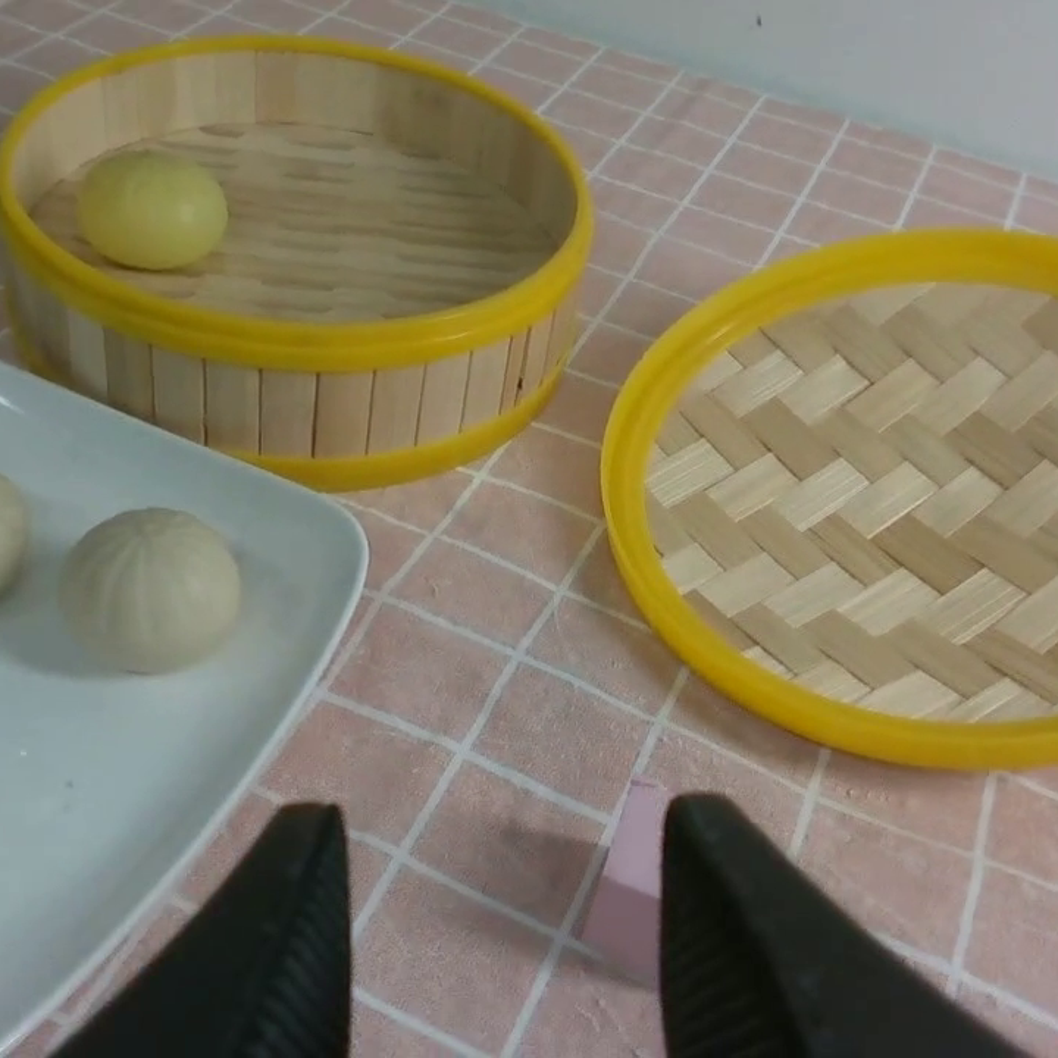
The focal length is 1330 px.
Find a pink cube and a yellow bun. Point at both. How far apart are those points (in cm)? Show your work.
Pink cube: at (626, 905), depth ≈ 33.0 cm
Yellow bun: at (156, 215), depth ≈ 48.7 cm
Gap across the image ≈ 25.9 cm
Depth gap = 48.7 - 33.0 = 15.7 cm
Distance = √(gap across the image² + depth gap²) = √(25.9² + 15.7²) = 30.3 cm
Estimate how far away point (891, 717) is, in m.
0.39
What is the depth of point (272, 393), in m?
0.44
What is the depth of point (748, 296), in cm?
51.0
